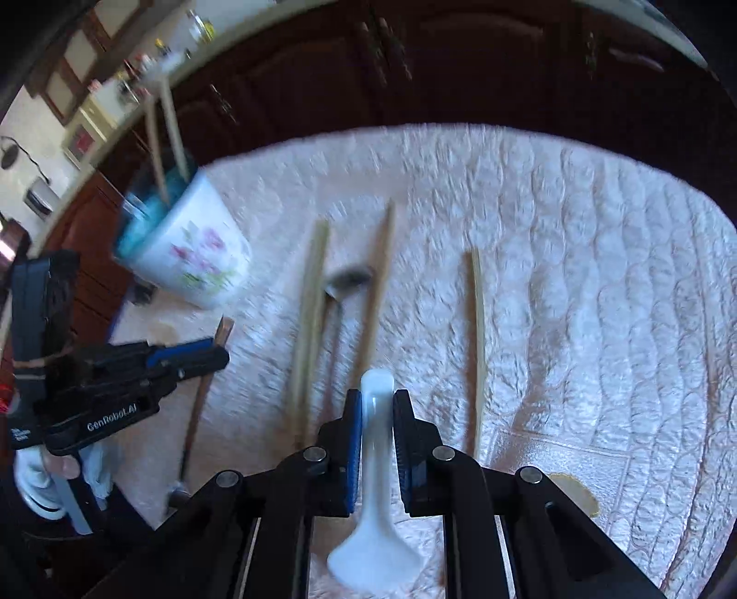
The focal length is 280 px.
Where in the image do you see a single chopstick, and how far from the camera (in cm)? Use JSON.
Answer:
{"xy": [479, 350], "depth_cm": 17.0}

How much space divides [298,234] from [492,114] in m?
0.51

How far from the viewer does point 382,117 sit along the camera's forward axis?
0.50 m

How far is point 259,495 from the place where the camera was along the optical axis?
6.5 centimetres

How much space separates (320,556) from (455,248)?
0.24 meters

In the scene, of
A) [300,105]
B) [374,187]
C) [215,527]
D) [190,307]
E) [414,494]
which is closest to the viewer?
[215,527]

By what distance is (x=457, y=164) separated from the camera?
0.20 meters

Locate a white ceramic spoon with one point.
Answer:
(376, 544)

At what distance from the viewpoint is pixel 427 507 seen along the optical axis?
0.07 meters

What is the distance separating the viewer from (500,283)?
0.606ft

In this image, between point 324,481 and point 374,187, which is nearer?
point 324,481

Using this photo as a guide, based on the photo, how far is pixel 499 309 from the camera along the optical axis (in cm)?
17.7

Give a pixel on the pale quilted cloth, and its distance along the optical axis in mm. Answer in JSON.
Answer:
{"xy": [576, 277], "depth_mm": 166}

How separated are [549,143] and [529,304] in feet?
0.48

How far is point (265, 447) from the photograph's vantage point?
18.0 centimetres

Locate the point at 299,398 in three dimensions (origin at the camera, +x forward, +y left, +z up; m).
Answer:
(0.189, 0.050, -0.050)

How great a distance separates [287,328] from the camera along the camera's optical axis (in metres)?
0.22

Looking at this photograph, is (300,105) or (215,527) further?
(300,105)

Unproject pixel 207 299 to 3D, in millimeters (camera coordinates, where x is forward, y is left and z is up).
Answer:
(243, 159, 27)

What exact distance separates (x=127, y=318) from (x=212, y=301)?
0.710ft
